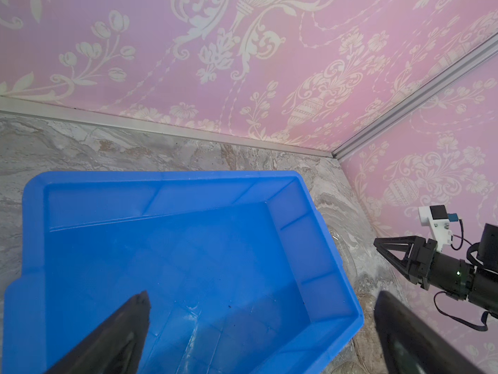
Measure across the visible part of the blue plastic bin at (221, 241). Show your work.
Actual span ~ 37.0 cm
Opposite edges: (21, 277), (346, 277)
Span in the image = 346 - 21 = 325 px
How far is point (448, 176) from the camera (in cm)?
64.7
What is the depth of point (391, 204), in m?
0.748
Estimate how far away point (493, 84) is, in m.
0.589
